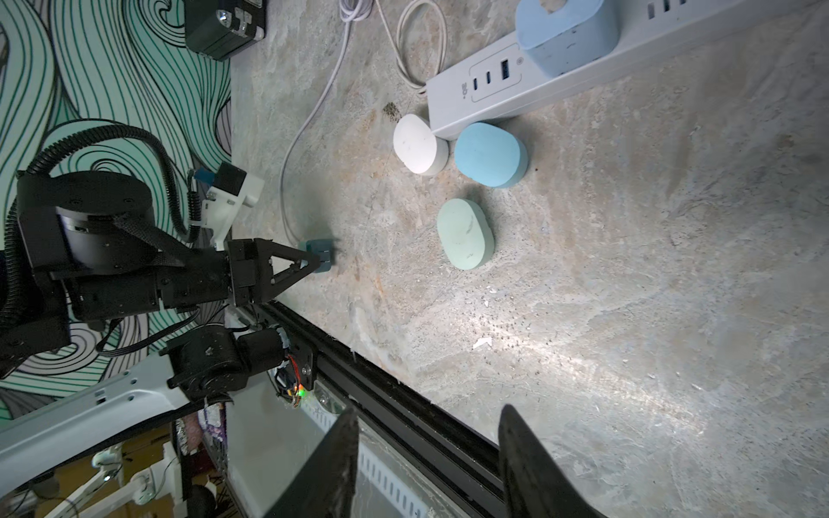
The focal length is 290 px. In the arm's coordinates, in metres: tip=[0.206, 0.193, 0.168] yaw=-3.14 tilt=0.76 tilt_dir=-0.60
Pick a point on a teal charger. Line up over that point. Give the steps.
Teal charger: pixel (490, 155)
Where the gripper would land: (557, 315)
Offset right in the image ≈ -0.045 m
Offset up in the image ≈ 0.115 m
Image right, in the arm's axes = (cos(yaw), sin(yaw)) = (cos(-3.14), sin(-3.14)) = (-1.000, -0.002)
Image up, in the arm's axes = (-sin(yaw), cos(yaw)) = (0.002, -1.000)
Move = offset right · image right + offset up · image up = -0.045 · (-1.000, -0.002) + 0.115 · (0.002, -1.000) = (0.045, -0.115) m
Goal = tip + move = (0.206, 0.193) + (0.045, -0.115) = (0.251, 0.078) m
Distance to move = √(0.045² + (-0.115)²) = 0.123 m
Lined up already (within 0.02 m)? 0.123 ≥ 0.02, so no
